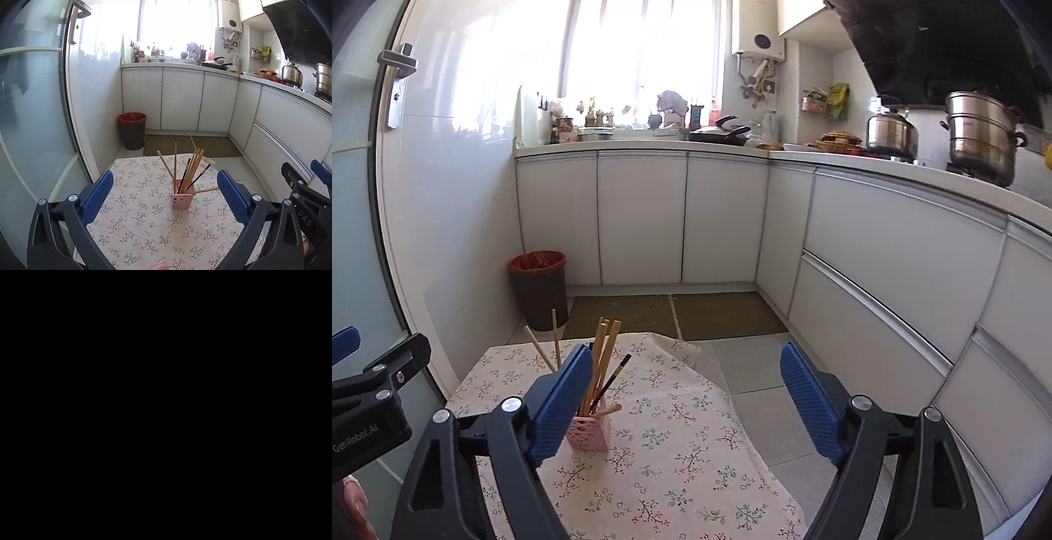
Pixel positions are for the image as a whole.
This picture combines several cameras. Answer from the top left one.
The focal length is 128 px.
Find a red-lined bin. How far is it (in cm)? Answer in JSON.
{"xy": [133, 131], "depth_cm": 107.5}
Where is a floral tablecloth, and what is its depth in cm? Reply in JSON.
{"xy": [133, 224], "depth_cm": 35.4}
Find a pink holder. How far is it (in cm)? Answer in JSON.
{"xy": [183, 196], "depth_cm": 38.2}
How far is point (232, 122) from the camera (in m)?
1.330
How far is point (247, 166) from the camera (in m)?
1.007
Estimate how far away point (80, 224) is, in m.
0.044
